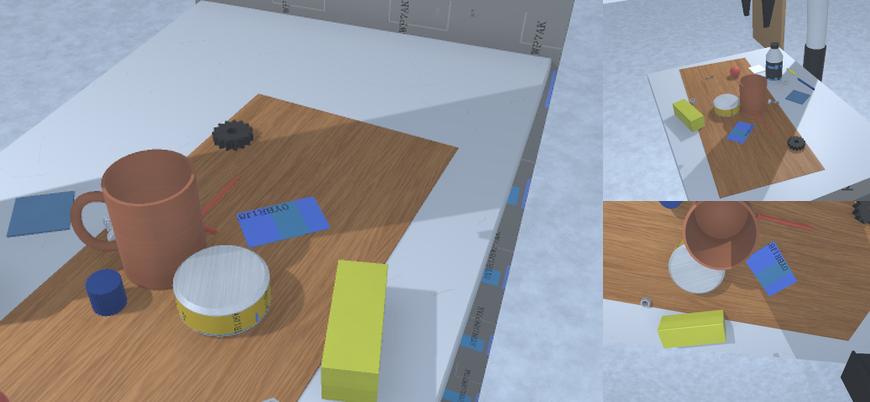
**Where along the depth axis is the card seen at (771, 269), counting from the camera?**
Its depth is about 38.8 cm.

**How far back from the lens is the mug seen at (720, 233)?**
About 34.7 cm.

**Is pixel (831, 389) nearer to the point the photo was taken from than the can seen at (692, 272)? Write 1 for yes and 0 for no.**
0

